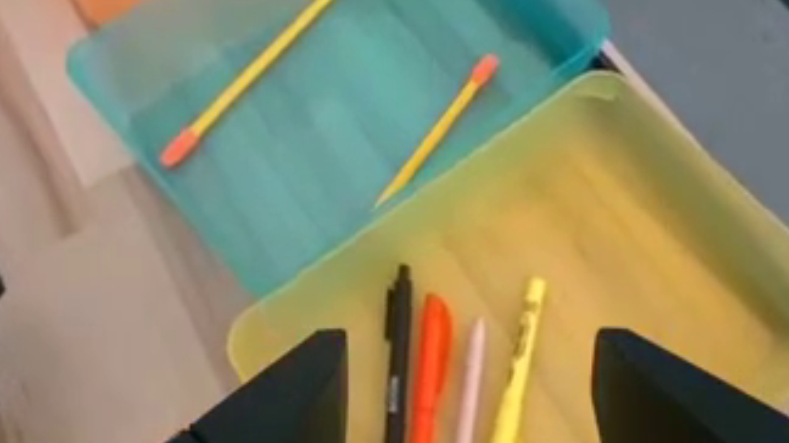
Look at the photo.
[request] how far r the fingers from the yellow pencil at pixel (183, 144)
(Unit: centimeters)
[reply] 40.4
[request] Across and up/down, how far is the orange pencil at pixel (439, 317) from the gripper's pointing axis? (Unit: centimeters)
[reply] right by 0.4, down by 14.5
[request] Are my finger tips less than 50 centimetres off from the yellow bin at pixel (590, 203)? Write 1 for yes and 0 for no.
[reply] 1
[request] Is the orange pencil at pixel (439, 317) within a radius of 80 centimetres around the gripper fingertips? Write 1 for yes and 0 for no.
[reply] 1
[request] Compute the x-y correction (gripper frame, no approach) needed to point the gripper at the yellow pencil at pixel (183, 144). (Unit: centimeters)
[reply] left by 15.0, down by 6.9
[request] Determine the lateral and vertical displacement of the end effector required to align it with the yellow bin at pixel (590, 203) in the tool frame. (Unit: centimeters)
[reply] right by 9.6, down by 10.2
